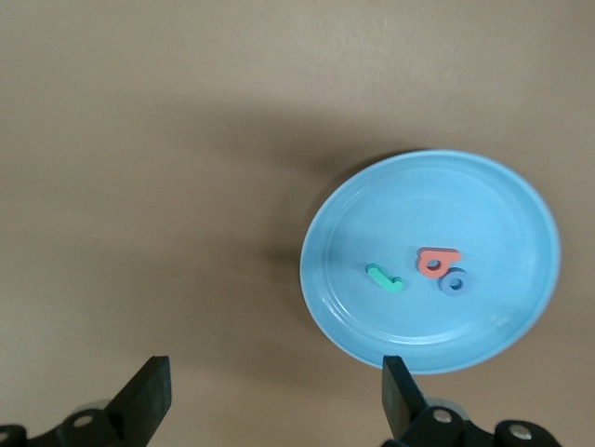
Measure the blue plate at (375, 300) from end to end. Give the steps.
Real size: about 19.4 cm
Edge pixels: (301, 261), (559, 261)
Size in pixels = 559 - 301 = 258 px
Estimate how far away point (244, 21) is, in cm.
24.9
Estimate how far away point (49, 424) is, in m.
0.403
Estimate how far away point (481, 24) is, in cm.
23.9
